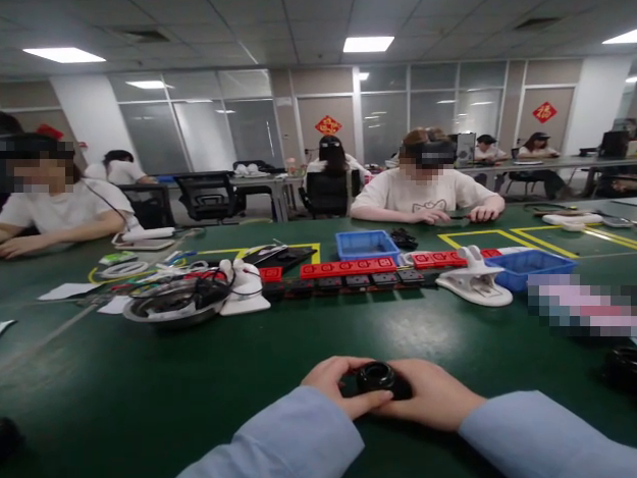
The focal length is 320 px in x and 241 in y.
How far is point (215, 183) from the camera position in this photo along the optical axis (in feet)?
10.871

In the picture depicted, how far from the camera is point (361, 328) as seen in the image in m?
0.501

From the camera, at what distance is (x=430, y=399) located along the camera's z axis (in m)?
0.303

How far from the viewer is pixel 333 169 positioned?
2.334 meters

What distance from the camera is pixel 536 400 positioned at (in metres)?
0.283

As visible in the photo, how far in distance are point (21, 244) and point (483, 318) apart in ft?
4.630

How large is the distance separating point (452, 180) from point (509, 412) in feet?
3.752

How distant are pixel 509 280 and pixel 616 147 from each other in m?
4.268

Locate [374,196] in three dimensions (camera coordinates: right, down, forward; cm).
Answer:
(22.0, -21.7, 121.4)

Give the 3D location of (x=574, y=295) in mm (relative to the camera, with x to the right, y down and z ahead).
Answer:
(390, 114, 453)

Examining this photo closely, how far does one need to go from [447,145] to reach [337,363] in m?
1.054

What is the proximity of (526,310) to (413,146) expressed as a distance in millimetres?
846

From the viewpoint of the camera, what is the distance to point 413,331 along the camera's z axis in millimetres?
477

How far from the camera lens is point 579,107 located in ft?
16.597

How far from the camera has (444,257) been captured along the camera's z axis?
64.4 cm

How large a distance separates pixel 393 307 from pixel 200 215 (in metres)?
2.688

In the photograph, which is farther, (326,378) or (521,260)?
(521,260)

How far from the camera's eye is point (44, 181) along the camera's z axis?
1207mm

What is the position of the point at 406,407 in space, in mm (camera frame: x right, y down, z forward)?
(86, 217, 306)
